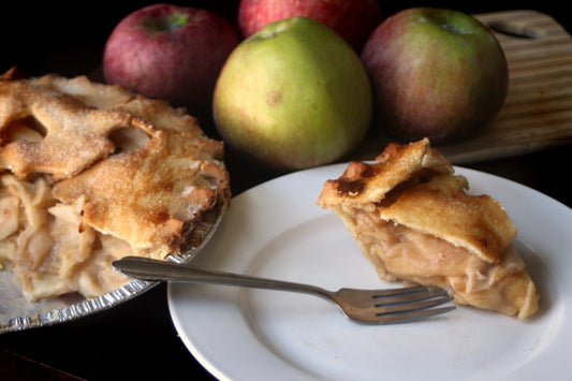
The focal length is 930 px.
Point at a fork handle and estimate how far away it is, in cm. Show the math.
Pixel: (203, 276)
Opposite edges: (113, 263), (330, 295)
Size in pixels = √((330 − 113)² + (295 − 263)²) = 219 px
Real size ≈ 10.1 cm
Depth = focal length × real size ÷ size in pixels = 930 × 10.1 ÷ 219 = 42.9 cm
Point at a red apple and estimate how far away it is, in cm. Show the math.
Pixel: (435, 74)
Opposite edges: (362, 55), (506, 92)
Size in pixels = √((506 − 362)² + (92 − 55)²) = 149 px
Real size ≈ 9.0 cm
Depth = focal length × real size ÷ size in pixels = 930 × 9.0 ÷ 149 = 56.2 cm
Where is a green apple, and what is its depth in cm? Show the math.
Pixel: (293, 96)
Opposite edges: (213, 104), (370, 88)
Size in pixels = √((370 − 213)² + (104 − 88)²) = 158 px
Real size ≈ 9.1 cm
Depth = focal length × real size ÷ size in pixels = 930 × 9.1 ÷ 158 = 53.6 cm
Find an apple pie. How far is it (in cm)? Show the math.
Pixel: (431, 229)
Opposite edges: (346, 171), (537, 302)
Size in pixels = √((537 − 346)² + (302 − 171)²) = 232 px
Real size ≈ 11.2 cm
Depth = focal length × real size ÷ size in pixels = 930 × 11.2 ÷ 232 = 44.9 cm
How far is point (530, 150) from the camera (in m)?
0.574
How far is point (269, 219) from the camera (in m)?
0.498
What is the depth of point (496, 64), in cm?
56.0
